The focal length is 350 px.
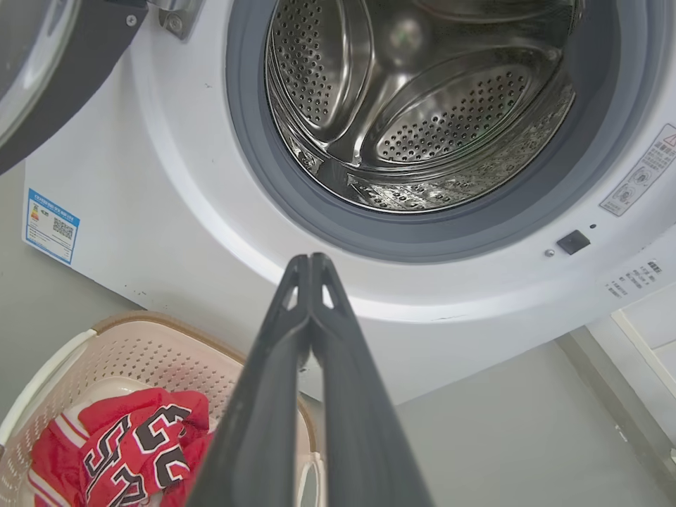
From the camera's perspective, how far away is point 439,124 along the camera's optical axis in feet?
2.220

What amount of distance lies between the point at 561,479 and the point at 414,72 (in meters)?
1.075

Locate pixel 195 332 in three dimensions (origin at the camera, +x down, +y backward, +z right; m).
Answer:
(0.095, -0.407, -0.171)

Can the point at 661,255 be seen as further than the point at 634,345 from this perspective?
No

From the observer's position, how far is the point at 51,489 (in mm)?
323

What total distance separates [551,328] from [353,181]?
0.443 m

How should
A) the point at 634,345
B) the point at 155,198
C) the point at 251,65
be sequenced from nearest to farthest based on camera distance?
the point at 251,65
the point at 155,198
the point at 634,345

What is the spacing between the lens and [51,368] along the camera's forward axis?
279mm

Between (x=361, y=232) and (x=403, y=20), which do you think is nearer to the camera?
(x=361, y=232)

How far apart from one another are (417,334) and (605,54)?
0.328 m

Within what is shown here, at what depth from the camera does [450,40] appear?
22.85 inches

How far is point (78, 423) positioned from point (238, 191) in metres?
0.310

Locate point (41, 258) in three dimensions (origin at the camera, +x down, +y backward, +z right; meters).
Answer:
(0.008, -0.475, -0.436)

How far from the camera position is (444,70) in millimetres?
613

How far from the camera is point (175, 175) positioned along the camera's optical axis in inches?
13.74

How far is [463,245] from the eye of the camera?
374 mm

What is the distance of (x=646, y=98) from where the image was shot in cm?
26.3

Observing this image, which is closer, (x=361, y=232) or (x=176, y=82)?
(x=176, y=82)

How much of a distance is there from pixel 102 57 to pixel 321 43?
1.559 feet

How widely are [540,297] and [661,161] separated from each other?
0.164 metres

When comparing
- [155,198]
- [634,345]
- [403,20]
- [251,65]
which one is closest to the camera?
[251,65]

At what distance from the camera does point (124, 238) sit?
41.2 centimetres

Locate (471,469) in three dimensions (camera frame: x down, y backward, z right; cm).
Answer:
(46.7, -76.5, 28.6)
